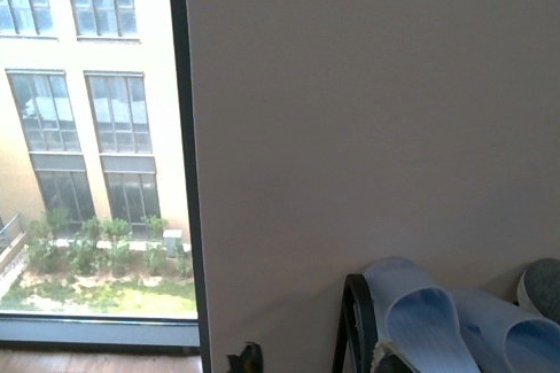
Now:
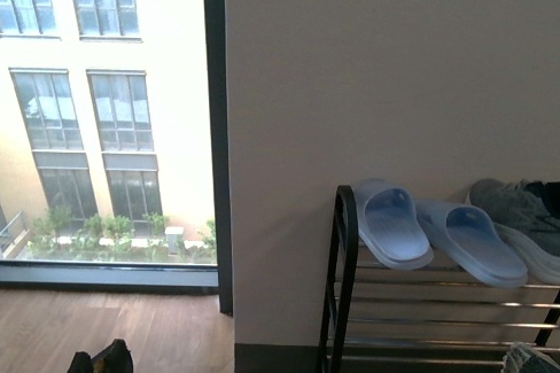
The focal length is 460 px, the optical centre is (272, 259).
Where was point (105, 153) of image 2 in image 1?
[102, 155]
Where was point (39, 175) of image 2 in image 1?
[36, 177]
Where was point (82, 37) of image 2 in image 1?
[79, 37]
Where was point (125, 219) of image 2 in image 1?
[123, 222]
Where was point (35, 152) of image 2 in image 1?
[31, 153]
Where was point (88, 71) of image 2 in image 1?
[86, 72]
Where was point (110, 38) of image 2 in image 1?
[108, 39]
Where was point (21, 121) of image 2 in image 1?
[17, 122]
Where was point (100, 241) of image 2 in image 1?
[98, 244]
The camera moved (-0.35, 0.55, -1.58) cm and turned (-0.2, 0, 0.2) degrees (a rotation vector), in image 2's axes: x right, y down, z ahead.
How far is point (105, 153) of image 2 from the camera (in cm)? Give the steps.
Match in image 1: (102, 155)
Lens distortion: small
Without the rotation = (102, 155) rotated by (0.2, 0, -0.2) degrees = (101, 154)
Disparity in x = 101 − 105 = -4 px, too small to triangulate
Estimated depth ≈ 127.5 cm
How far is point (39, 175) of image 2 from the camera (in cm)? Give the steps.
Match in image 1: (36, 177)
Lens distortion: small
Without the rotation = (36, 177) rotated by (0.2, 0, -0.2) degrees = (36, 176)
Disparity in x = 36 − 39 = -3 px, too small to triangulate
Estimated depth ≈ 132.4 cm
